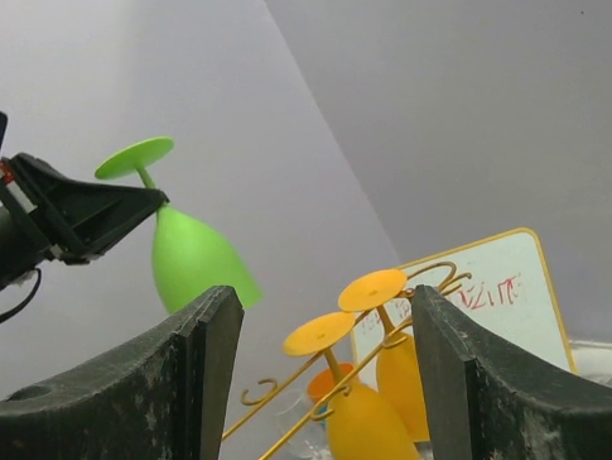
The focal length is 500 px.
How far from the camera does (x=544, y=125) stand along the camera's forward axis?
676mm

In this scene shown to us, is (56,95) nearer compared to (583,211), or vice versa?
(583,211)

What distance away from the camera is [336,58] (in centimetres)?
93.4

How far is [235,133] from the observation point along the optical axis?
3.116ft

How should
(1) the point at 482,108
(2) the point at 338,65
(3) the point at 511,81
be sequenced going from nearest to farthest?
(3) the point at 511,81, (1) the point at 482,108, (2) the point at 338,65

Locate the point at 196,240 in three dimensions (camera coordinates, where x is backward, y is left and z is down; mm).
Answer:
(-435, 94, 9)

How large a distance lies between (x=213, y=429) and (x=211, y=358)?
0.058 feet

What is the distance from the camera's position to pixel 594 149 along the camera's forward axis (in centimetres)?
63.5

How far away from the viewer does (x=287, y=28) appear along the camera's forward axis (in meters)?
1.001

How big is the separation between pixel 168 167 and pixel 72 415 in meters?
0.858

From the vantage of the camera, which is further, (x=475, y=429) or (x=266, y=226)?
(x=266, y=226)

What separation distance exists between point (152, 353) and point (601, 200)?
725 millimetres

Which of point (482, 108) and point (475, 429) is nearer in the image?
point (475, 429)

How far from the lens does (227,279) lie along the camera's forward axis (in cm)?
43.4

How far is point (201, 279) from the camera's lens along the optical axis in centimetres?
42.4

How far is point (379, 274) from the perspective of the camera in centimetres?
52.4

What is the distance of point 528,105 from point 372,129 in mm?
334

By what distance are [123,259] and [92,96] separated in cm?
27.4

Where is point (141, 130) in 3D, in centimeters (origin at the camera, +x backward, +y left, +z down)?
(-87.0, 28.0, -17.0)

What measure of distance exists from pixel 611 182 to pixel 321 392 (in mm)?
525

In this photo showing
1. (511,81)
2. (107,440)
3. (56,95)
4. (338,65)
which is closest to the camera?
(107,440)

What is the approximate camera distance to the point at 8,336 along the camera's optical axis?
0.738 m

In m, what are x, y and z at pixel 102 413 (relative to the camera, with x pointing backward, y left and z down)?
(-0.068, 0.027, 0.025)
